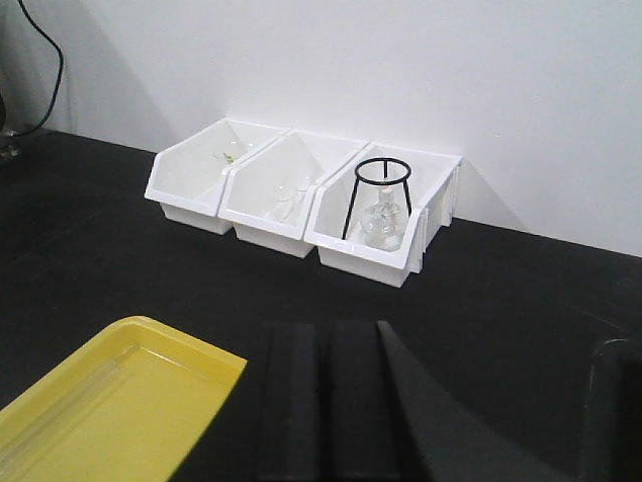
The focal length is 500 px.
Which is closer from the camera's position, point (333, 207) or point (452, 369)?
point (452, 369)

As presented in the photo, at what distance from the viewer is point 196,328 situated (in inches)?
25.90

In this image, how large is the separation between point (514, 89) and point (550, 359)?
36.3cm

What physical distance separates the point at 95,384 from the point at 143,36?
695mm

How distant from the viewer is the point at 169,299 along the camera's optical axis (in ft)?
2.329

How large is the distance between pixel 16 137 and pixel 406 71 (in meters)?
0.953

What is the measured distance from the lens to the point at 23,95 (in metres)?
1.279

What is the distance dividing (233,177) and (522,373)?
0.488 m

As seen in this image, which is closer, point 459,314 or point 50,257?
point 459,314

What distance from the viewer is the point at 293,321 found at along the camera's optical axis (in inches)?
25.84

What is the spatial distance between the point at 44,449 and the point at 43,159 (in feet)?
2.712

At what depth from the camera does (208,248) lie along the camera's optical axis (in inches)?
31.83

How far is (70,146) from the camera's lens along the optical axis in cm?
120.7

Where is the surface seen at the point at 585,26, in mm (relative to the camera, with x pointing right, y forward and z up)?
(326, 612, 264)

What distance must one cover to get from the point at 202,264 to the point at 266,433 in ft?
2.351

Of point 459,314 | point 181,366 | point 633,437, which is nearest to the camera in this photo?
point 633,437

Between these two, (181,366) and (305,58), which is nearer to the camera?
(181,366)

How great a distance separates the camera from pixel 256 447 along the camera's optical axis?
76 mm

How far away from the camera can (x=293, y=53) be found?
2.728ft

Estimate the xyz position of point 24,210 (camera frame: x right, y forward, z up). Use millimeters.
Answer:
(-565, 957, 59)

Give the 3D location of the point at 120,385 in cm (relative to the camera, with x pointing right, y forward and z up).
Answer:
(-23.2, 58.8, -16.7)

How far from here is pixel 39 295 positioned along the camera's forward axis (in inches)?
29.04

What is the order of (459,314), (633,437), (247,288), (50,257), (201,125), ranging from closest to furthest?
(633,437), (459,314), (247,288), (50,257), (201,125)
